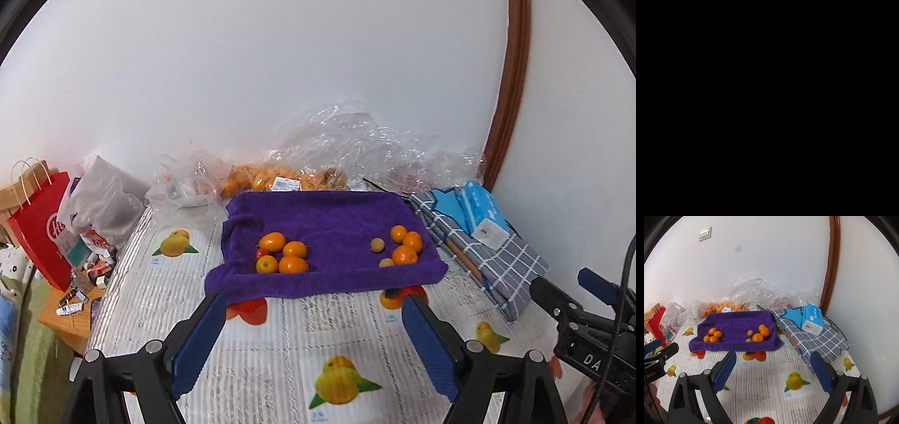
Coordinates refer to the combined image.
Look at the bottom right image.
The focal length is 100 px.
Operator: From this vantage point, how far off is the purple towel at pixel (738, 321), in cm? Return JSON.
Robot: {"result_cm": 47.1}
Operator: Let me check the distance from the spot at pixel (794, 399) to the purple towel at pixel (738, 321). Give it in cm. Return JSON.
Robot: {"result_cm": 41.4}
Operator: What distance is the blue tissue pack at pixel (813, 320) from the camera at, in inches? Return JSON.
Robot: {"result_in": 15.0}
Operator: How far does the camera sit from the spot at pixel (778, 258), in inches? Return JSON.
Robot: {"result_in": 18.6}
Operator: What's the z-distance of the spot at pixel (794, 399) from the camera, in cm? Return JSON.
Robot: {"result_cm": 21.4}
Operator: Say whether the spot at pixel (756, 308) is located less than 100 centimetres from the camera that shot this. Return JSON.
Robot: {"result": true}
